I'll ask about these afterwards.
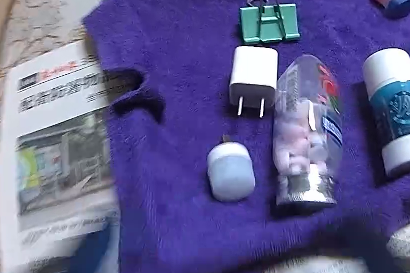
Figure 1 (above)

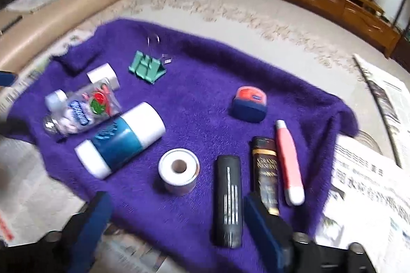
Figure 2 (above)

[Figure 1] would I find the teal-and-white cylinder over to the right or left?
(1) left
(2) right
(2)
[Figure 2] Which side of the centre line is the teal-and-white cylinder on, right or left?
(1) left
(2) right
(1)
